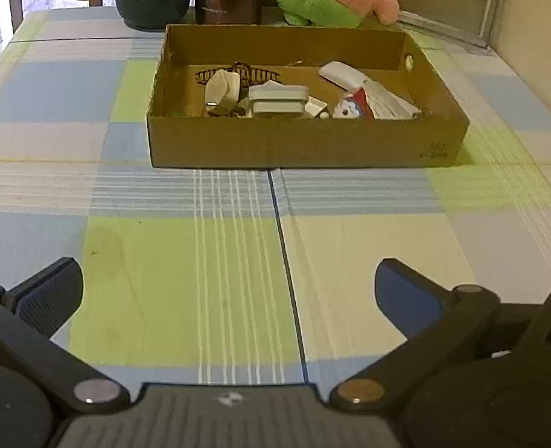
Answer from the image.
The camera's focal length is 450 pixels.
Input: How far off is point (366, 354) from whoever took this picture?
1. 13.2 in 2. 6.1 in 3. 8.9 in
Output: 1
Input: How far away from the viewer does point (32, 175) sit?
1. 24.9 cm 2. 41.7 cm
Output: 2
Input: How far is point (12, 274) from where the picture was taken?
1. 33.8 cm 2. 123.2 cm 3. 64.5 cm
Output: 1
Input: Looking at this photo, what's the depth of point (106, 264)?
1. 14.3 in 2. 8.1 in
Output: 1
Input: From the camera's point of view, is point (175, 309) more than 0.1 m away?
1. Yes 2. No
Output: 1
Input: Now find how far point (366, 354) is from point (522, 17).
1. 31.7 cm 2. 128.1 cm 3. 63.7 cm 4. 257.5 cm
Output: 3
